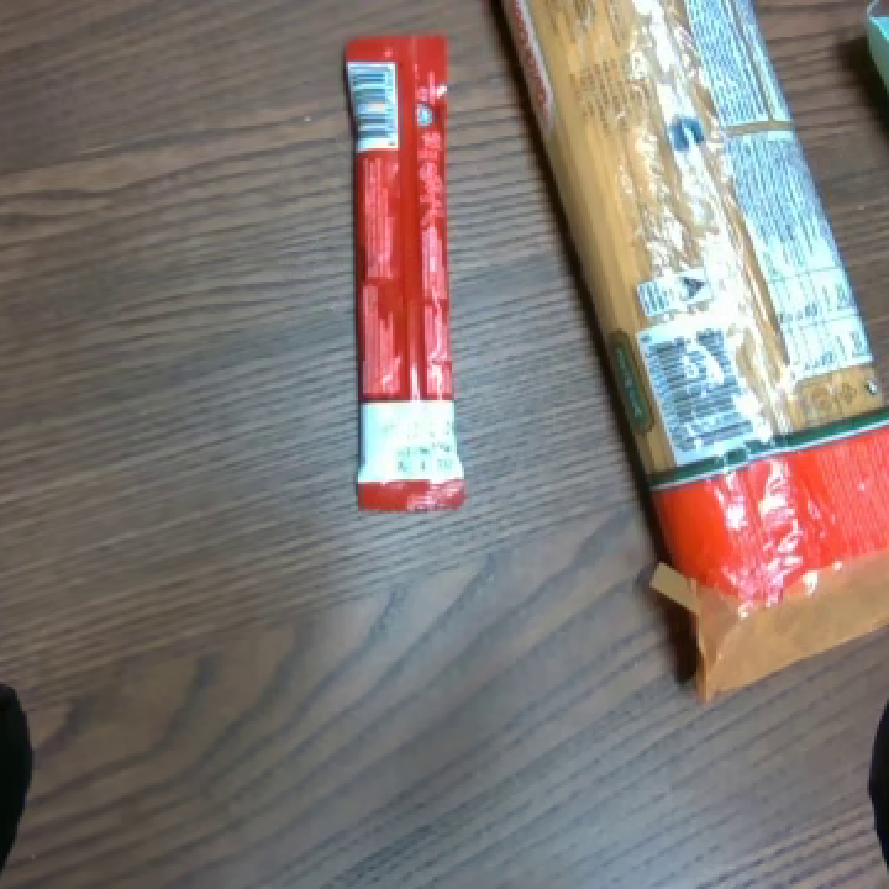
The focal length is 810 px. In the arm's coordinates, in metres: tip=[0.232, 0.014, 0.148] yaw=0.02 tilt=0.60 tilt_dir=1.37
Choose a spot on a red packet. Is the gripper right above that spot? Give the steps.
Red packet: pixel (413, 477)
Spot straight below the gripper: (362, 617)
Gap right in the image ~ 0.014 m
Gap up in the image ~ 0.044 m
Image right, in the arm's axes = (cos(yaw), sin(yaw)) = (cos(0.02), sin(0.02)) = (1.000, 0.020)
Image up, in the arm's axes = (-sin(yaw), cos(yaw)) = (-0.020, 1.000)
Move = gap right * image right + gap up * image up = 0.014 * (1.000, 0.020) + 0.044 * (-0.020, 1.000) = (0.013, 0.044) m
Target = tip + move = (0.232, 0.014) + (0.013, 0.044) = (0.245, 0.058) m
Distance to move = sqrt(0.013**2 + 0.044**2) = 0.046 m
Lined up (within 0.02 m)? 0.046 >= 0.02, so no
